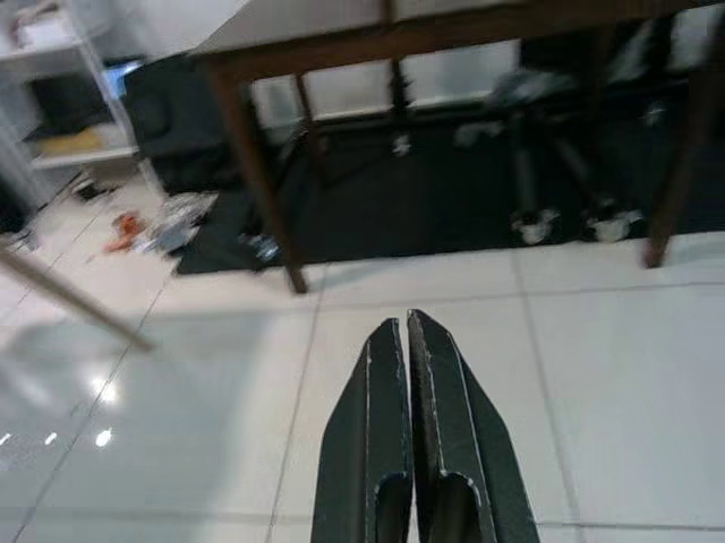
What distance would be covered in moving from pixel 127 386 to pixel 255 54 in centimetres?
79.5

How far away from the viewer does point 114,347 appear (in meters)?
1.181

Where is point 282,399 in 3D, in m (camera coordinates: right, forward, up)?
(-0.178, 0.973, -0.276)

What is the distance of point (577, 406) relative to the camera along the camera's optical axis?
2.755 feet

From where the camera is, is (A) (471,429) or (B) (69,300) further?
(B) (69,300)

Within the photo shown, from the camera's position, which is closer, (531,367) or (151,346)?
(531,367)

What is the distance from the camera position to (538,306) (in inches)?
40.95

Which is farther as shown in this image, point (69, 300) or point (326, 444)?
point (69, 300)

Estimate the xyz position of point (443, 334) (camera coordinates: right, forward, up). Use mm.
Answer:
(16, 97, -14)

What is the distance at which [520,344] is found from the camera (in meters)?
0.964

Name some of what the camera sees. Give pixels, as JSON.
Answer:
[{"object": "black mat", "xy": [453, 216]}]

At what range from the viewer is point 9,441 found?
1.019 meters

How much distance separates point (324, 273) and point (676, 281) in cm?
84.1

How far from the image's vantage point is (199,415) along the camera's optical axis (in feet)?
3.211

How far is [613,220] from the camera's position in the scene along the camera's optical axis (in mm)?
1101

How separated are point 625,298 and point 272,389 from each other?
2.621 ft

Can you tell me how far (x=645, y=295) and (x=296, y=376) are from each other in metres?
0.785

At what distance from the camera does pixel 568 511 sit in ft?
2.344
